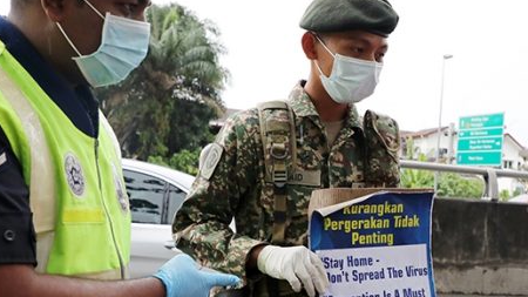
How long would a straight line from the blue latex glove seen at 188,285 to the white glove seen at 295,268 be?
Approx. 30 centimeters
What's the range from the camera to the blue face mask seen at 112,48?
Approx. 158 centimeters
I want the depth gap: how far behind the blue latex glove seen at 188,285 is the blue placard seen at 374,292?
Approx. 35 centimeters
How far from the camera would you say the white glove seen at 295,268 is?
Approx. 180 centimeters
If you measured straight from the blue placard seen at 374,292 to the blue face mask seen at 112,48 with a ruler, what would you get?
Approx. 76 centimeters
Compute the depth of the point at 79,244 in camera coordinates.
Approx. 141 centimeters
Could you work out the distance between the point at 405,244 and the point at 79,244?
Approx. 80 centimeters
